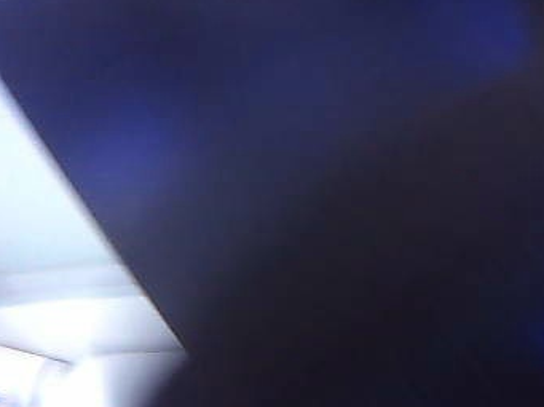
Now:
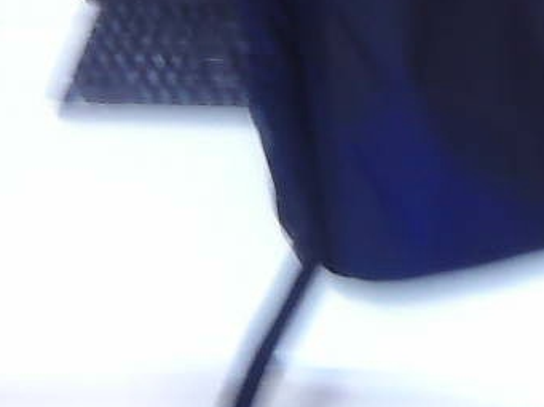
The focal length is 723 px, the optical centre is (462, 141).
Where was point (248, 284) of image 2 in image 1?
out of view
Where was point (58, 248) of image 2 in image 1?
out of view
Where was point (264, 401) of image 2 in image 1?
out of view
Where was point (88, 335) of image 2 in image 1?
out of view
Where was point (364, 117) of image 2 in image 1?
out of view
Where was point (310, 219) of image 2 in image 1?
out of view
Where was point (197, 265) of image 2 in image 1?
out of view
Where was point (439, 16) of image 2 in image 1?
out of view
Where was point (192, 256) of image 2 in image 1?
out of view
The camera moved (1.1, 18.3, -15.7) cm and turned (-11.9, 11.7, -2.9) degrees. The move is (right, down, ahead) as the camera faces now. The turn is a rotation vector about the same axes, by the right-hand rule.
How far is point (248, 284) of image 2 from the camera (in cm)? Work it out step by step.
Same point in image 1: out of view, so can't triangulate
Depth by eye ≈ 56.0 cm
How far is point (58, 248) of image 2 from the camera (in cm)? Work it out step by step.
Same point in image 1: out of view, so can't triangulate
Depth by eye ≈ 61.4 cm
